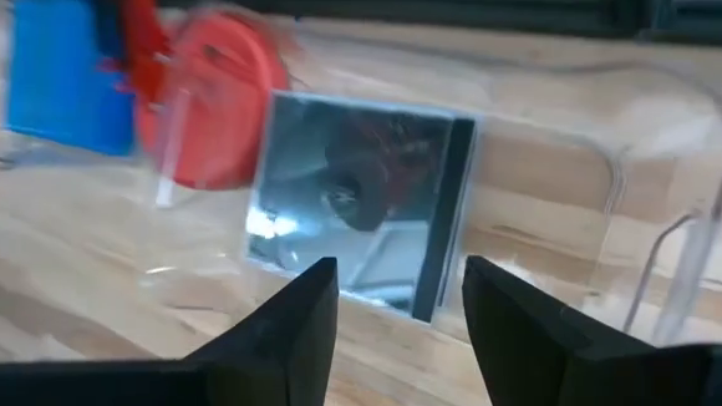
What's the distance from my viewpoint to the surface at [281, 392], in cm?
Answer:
The camera is 5.6 cm from the surface at [281, 392].
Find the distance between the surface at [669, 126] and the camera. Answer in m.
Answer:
Maybe 0.213 m.
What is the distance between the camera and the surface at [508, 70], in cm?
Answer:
That's 24.4 cm.
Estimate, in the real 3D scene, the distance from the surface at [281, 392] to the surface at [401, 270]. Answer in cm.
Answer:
19.3 cm
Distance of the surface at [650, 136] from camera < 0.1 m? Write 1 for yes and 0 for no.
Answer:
0
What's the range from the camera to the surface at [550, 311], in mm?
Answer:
Around 72 mm.
